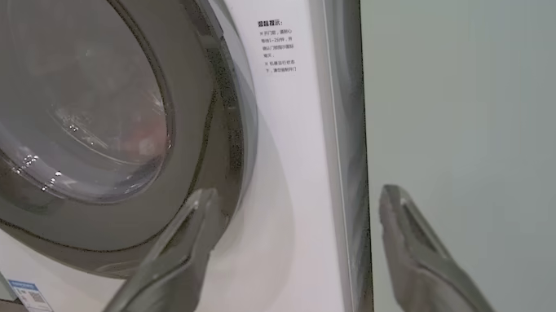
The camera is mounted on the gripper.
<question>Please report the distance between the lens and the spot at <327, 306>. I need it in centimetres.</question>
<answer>51.7 centimeters</answer>
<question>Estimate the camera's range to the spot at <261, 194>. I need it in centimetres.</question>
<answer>44.2 centimeters</answer>
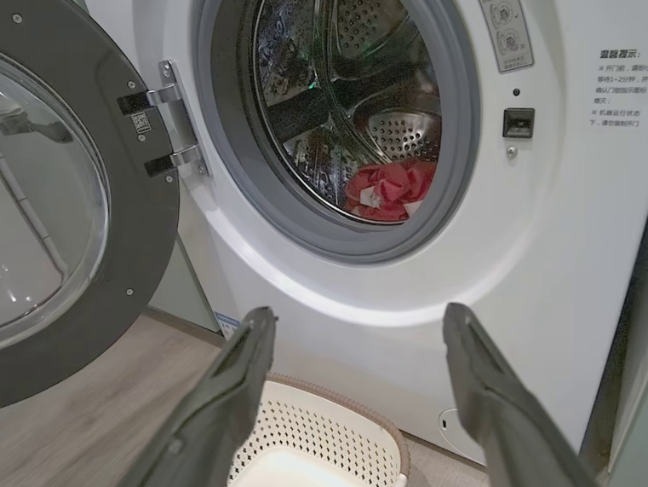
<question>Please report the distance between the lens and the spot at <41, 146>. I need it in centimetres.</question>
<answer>44.1 centimeters</answer>
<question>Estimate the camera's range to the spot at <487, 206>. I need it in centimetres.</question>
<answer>35.8 centimeters</answer>
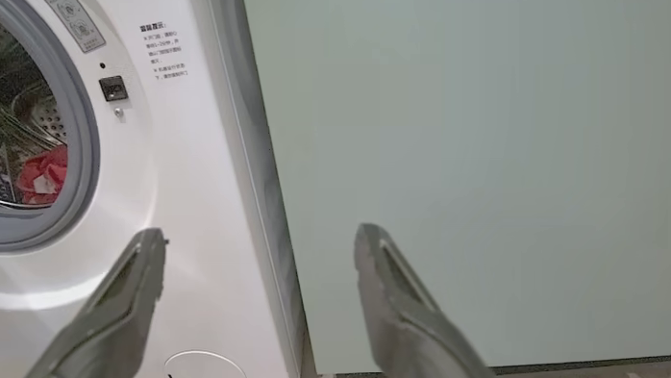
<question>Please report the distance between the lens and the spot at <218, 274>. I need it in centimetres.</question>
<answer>50.3 centimeters</answer>
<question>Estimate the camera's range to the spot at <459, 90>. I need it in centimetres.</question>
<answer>41.0 centimeters</answer>
